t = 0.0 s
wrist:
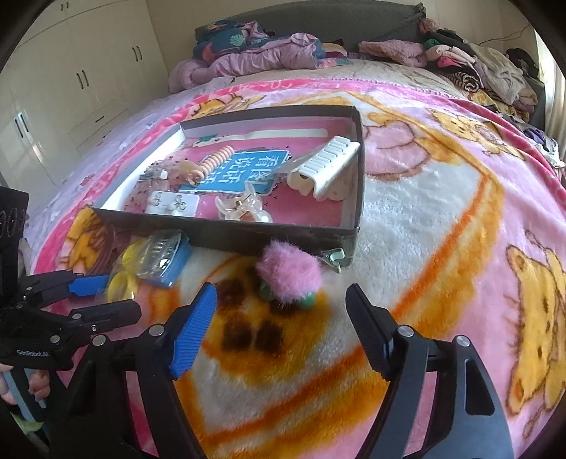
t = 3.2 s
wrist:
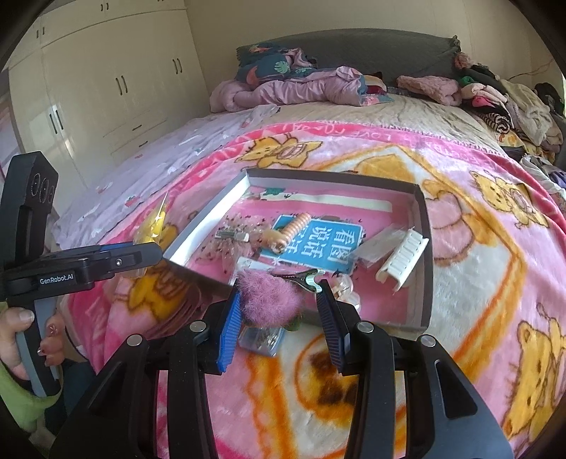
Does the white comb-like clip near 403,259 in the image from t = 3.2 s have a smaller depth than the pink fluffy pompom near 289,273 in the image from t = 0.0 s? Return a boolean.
False

